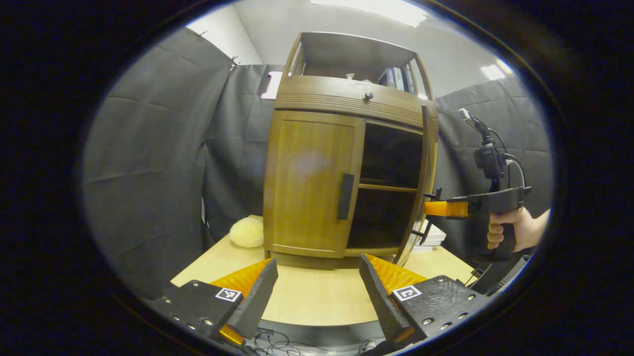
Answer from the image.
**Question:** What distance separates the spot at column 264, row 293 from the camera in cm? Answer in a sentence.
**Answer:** The spot at column 264, row 293 sits about 9cm away.

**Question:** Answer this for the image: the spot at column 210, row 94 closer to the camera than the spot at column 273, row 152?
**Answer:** Nope.

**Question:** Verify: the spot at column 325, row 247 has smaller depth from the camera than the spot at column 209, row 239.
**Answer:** Yep.

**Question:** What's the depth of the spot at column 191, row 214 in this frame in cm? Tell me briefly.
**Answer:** Somewhere near 76cm.

